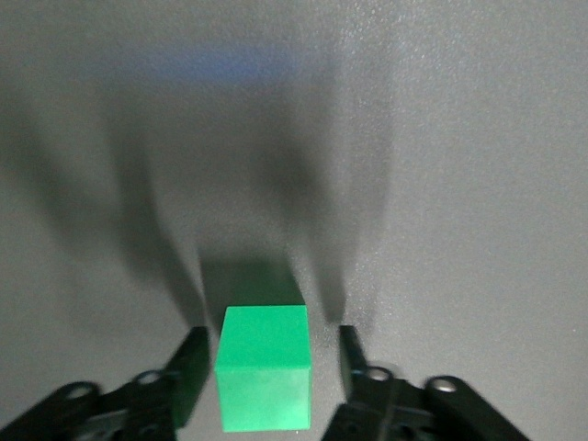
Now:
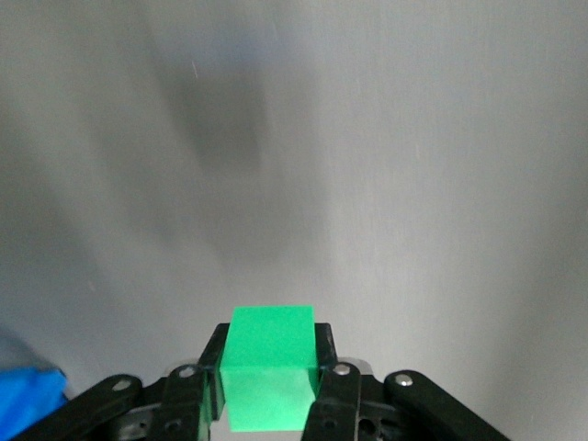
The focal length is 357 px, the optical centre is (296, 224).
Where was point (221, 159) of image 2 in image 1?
out of view
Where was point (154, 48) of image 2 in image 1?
hidden
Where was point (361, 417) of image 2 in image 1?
on the gripper
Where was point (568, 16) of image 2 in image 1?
out of view
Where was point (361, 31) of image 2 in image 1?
hidden
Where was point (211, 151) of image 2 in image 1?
out of view
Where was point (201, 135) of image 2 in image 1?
out of view
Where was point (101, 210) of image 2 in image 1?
out of view
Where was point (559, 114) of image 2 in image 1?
out of view
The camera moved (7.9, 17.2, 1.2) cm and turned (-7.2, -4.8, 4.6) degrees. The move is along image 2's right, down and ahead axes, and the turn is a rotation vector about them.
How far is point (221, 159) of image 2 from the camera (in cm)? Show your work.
Same point in image 1: out of view, so can't triangulate
Estimated depth ≈ 21.8 cm
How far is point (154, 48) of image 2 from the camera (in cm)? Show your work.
Same point in image 1: hidden, so can't triangulate
Estimated depth ≈ 18.5 cm
